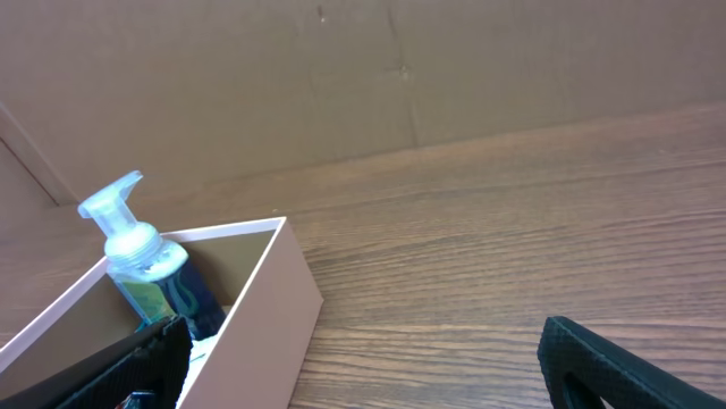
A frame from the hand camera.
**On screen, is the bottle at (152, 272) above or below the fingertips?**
Above

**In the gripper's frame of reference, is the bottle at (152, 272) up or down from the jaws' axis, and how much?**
10.9 cm down

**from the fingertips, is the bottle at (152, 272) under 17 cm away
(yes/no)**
No

